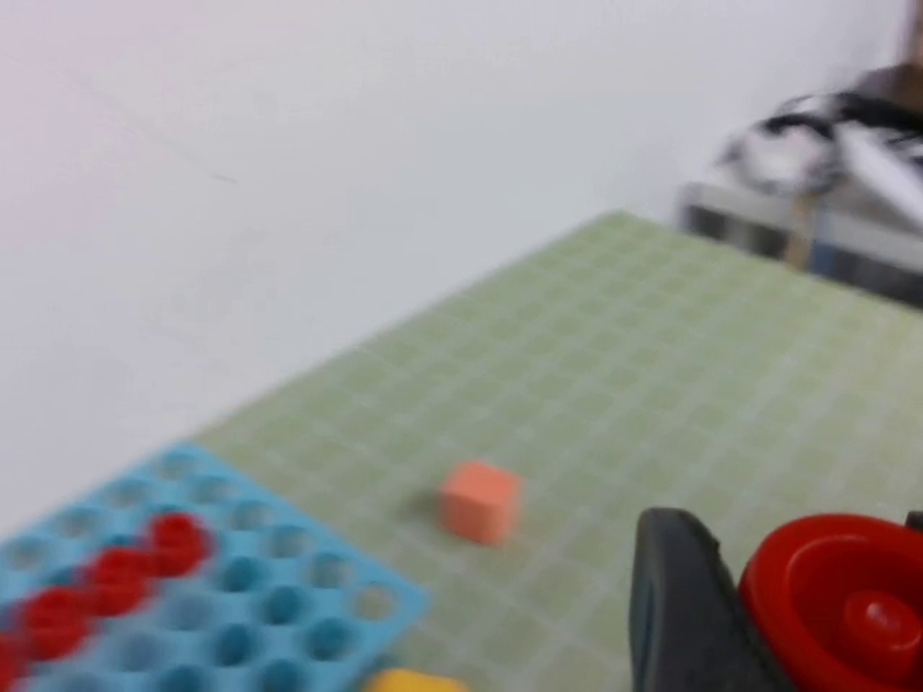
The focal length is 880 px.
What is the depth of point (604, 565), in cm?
54.6
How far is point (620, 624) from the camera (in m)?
0.507
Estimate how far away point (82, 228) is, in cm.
51.0
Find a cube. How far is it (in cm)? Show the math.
Position in the image: (479, 496)
Edge pixels: (442, 489), (515, 513)
Apparent size = sqrt((515 - 442)^2 + (513 - 489)^2) = 77 px
Actual size ≈ 5.1 cm
Depth = focal length * actual size / apparent size = 880 * 5.1 / 77 = 58.3 cm
